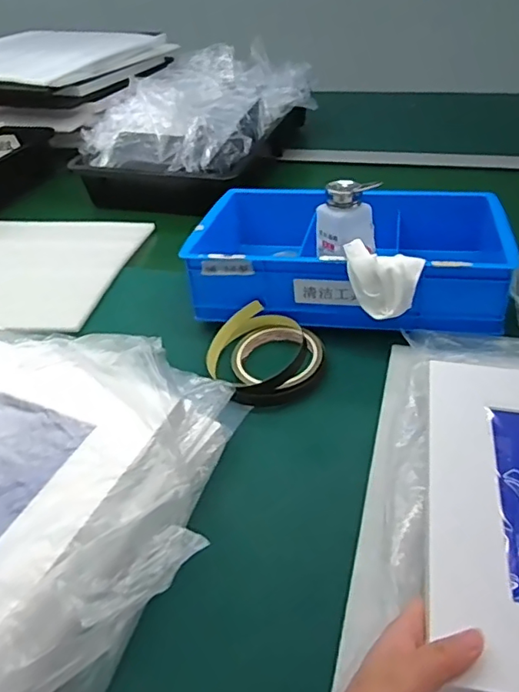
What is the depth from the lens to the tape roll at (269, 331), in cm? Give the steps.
Opposite edges: (219, 328), (314, 389)
Physical size parallel to the image plane ≈ 11.5 cm
Apparent size = √((314 - 219)² + (389 - 328)²) = 113 px
Focal length ≈ 550 px
Depth = focal length × physical size / apparent size = 550 × 11.5 / 113 = 56.0 cm
